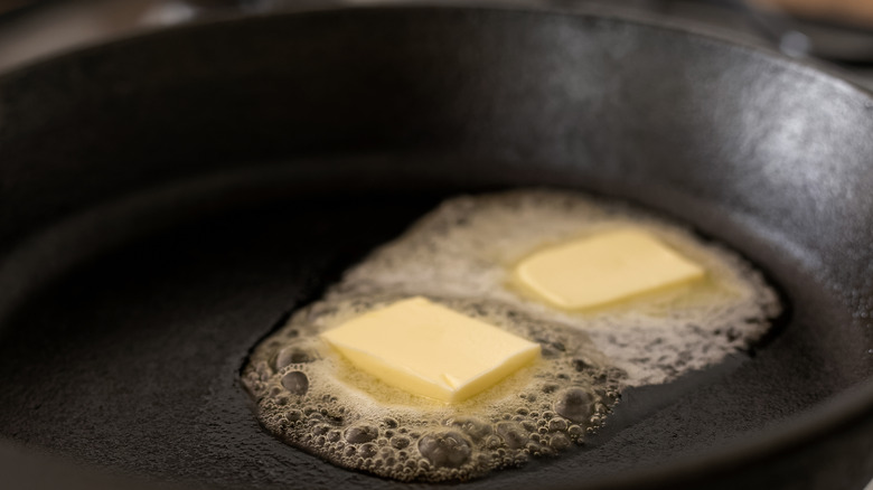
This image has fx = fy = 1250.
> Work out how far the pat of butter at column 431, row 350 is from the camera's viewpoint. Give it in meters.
0.239m
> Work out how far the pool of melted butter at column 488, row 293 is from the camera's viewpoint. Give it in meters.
0.271m
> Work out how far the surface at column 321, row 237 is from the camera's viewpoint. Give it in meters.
0.295m
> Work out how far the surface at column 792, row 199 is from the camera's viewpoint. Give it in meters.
0.294m
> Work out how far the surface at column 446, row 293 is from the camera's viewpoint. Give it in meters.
0.271m
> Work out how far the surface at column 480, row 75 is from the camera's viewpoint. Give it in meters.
0.329m
